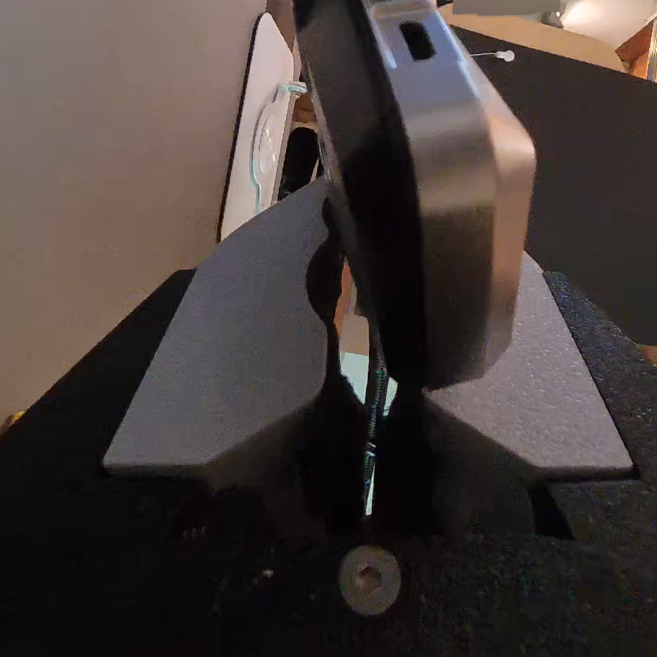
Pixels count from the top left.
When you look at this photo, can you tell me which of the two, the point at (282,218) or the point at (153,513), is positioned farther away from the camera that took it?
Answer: The point at (282,218).
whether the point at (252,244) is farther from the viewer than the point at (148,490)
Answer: Yes.
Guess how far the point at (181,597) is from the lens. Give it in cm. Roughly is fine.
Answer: 6 cm.
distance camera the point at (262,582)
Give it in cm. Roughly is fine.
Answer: 6 cm.
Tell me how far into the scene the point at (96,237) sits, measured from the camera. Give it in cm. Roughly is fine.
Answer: 28 cm.
